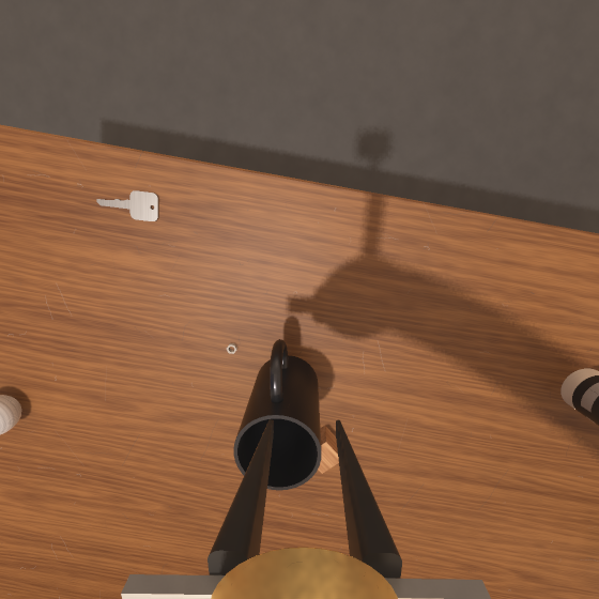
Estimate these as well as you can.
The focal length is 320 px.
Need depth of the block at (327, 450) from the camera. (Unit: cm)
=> About 33 cm from the camera.
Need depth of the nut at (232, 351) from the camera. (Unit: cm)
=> About 33 cm from the camera.
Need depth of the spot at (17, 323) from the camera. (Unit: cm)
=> About 34 cm from the camera.
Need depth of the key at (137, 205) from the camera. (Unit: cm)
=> About 30 cm from the camera.
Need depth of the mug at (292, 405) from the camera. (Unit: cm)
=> About 25 cm from the camera.
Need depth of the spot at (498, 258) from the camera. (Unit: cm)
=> About 31 cm from the camera.
